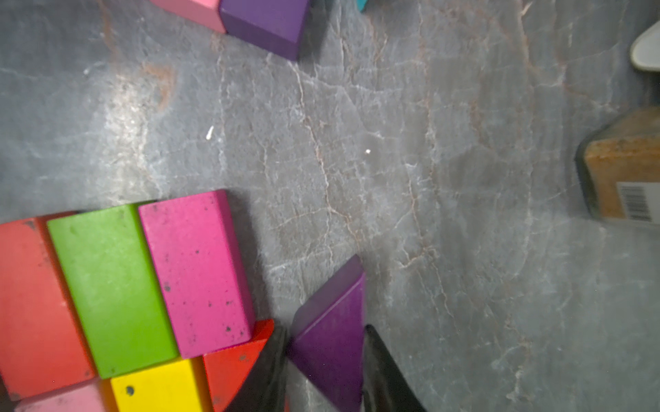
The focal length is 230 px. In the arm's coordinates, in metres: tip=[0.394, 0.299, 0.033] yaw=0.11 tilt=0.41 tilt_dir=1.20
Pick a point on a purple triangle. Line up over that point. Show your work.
Purple triangle: at (332, 343)
Where the gripper would land: (324, 336)
Offset right in the picture ≈ 0.002 m
Offset up in the picture ≈ 0.005 m (measured parallel to the ground, though from here the point appears below the landing spot)
Picture right, in the arm's axes = (cos(yaw), sin(yaw)) = (cos(0.11), sin(0.11)) = (0.994, 0.110)
Picture up, in the arm's axes = (-sin(yaw), cos(yaw)) = (-0.110, 0.994)
Move = offset right · picture right + offset up · picture up = 0.002 · (0.994, 0.110) + 0.005 · (-0.110, 0.994) = (0.001, 0.005) m
New position = tip + move = (0.394, 0.299) + (0.001, 0.005) = (0.395, 0.304) m
Length of the move = √(0.001² + 0.005²) = 0.005 m
Lined up to begin with (within 0.02 m)? 0.005 < 0.02, so yes
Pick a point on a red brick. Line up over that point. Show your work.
Red brick: at (235, 360)
Where the gripper would land: (324, 336)
Offset right in the picture ≈ -0.037 m
Offset up in the picture ≈ -0.012 m
Picture right, in the arm's axes = (cos(yaw), sin(yaw)) = (cos(0.11), sin(0.11)) = (0.994, 0.110)
Picture up, in the arm's axes = (-sin(yaw), cos(yaw)) = (-0.110, 0.994)
Move = offset right · picture right + offset up · picture up = -0.037 · (0.994, 0.110) + (-0.012) · (-0.110, 0.994) = (-0.035, -0.016) m
New position = tip + move = (0.394, 0.299) + (-0.035, -0.016) = (0.359, 0.283) m
Length of the move = √((-0.035)² + (-0.016)²) = 0.038 m
Lined up to begin with (within 0.02 m)? 0.038 ≥ 0.02, so no
